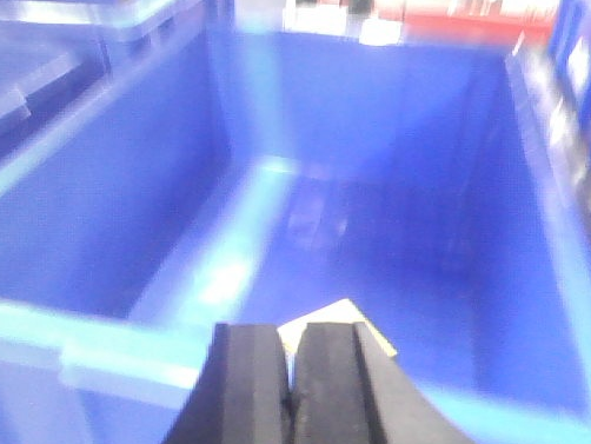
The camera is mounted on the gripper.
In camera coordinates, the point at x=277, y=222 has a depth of 63cm.
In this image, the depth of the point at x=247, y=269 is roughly 56cm.
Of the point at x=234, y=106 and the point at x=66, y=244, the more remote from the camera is the point at x=234, y=106.
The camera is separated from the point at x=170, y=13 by 61cm.
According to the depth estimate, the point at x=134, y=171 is 52cm from the camera.
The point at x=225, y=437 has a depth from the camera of 8cm.
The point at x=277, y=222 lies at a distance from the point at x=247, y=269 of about 9cm.
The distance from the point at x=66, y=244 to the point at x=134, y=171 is 11cm.
